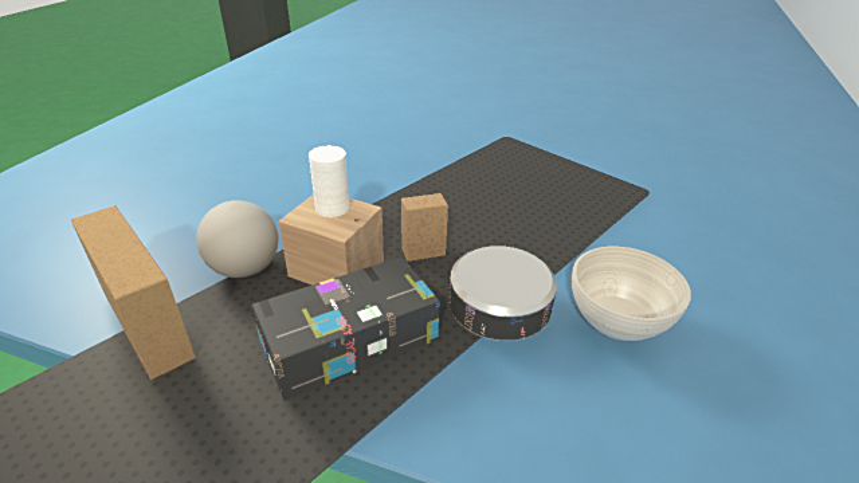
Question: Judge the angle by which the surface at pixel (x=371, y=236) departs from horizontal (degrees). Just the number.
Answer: 90

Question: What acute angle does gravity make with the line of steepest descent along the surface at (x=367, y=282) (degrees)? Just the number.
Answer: 90

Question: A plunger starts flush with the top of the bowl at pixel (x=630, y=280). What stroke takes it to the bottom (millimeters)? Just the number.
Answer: 38

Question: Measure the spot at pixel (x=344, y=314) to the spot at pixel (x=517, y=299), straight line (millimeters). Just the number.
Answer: 130

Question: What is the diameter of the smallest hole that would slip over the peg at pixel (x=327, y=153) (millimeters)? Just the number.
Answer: 29

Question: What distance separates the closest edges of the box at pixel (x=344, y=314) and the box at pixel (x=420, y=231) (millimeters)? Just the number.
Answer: 45

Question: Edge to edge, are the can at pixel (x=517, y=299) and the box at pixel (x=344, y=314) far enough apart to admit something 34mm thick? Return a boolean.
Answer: False

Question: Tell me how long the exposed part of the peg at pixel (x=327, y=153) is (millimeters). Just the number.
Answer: 51

